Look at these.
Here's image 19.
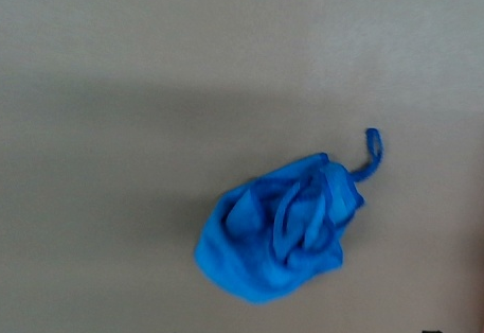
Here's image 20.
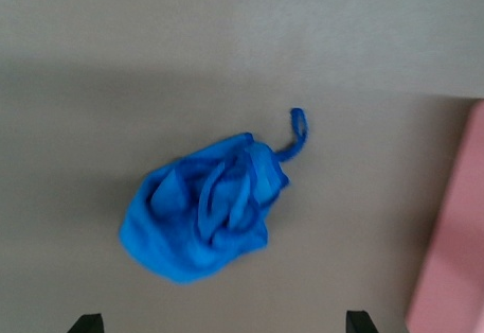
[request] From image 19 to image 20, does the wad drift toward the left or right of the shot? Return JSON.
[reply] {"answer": "left"}
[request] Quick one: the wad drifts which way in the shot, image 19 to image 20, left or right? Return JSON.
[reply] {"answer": "left"}
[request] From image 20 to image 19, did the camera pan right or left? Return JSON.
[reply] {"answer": "left"}
